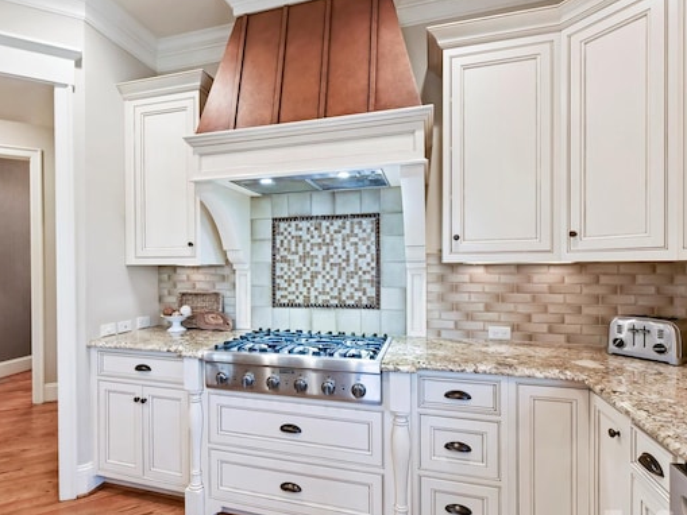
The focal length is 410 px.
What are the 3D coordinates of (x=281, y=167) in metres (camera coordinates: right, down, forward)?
(-0.34, -0.48, 2.17)

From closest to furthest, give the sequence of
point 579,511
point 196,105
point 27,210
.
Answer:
point 579,511, point 196,105, point 27,210

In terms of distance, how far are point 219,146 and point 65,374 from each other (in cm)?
162

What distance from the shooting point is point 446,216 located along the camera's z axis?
2.20m

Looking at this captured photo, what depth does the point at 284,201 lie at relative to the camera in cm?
275

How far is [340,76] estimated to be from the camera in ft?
7.14

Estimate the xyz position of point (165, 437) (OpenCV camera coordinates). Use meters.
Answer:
(-1.02, 1.03, 2.23)

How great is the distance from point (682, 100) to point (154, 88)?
8.98 feet

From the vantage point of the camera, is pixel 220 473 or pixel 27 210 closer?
pixel 220 473

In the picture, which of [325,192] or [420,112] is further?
[325,192]

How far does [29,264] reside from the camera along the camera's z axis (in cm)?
511

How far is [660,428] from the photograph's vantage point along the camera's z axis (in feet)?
3.96

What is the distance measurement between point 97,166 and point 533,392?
8.86ft

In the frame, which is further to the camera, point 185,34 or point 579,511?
point 185,34

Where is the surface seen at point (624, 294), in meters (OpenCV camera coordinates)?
(1.45, 0.20, 2.25)

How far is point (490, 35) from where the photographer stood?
211 cm

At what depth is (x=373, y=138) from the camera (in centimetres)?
205

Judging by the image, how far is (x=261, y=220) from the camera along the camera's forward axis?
2791 mm

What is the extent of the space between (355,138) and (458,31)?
2.50 feet

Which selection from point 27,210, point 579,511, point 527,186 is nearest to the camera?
point 579,511

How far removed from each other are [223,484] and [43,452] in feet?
5.74

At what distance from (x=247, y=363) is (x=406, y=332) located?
3.25 feet

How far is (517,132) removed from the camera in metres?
2.10
